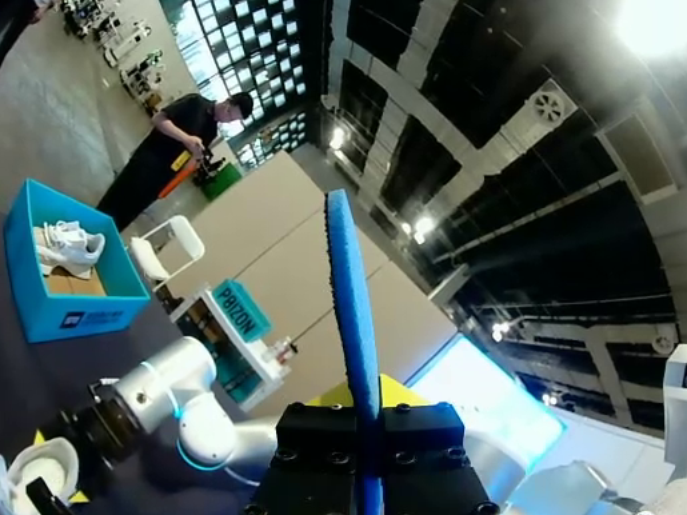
For my depth test, please say which of pixel (171,451) and pixel (440,371) is the farther object.
pixel (440,371)
For my depth test, please say which of pixel (387,103) and pixel (327,268) is the farther object.
pixel (387,103)
For my depth test, please say which of pixel (548,391) and pixel (538,179) is the farther object.
pixel (548,391)
